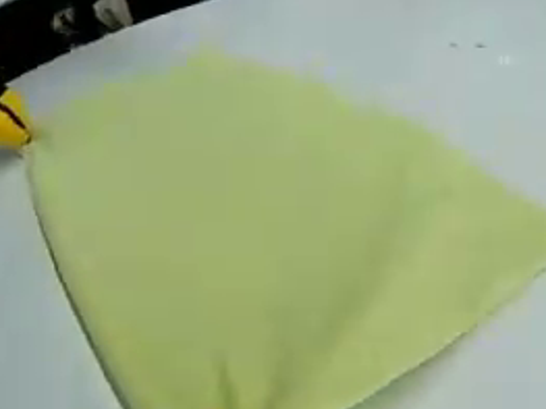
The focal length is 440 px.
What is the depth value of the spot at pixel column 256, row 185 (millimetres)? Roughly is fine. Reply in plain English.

Relative to the camera, the spot at pixel column 256, row 185 sits at a depth of 242mm.

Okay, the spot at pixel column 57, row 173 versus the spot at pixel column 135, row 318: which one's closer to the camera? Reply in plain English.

Between the spot at pixel column 57, row 173 and the spot at pixel column 135, row 318, the one closer to the camera is the spot at pixel column 135, row 318.

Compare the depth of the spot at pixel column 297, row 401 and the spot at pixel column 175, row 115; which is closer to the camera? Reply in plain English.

When the spot at pixel column 297, row 401 and the spot at pixel column 175, row 115 are compared by distance to the camera, the closer is the spot at pixel column 297, row 401.

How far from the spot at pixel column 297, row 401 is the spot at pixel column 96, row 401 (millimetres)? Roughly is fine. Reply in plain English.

The distance separating the spot at pixel column 96, row 401 and the spot at pixel column 297, row 401 is roughly 79mm.

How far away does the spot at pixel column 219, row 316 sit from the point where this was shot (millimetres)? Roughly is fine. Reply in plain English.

Along the camera's viewing axis, the spot at pixel column 219, row 316 is 167mm out.

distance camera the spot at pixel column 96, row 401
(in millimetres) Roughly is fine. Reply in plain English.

Relative to the camera, the spot at pixel column 96, row 401 sits at a depth of 147mm.

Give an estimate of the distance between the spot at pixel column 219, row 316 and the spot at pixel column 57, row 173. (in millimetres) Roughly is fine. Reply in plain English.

The Euclidean distance from the spot at pixel column 219, row 316 to the spot at pixel column 57, row 173 measures 195mm.

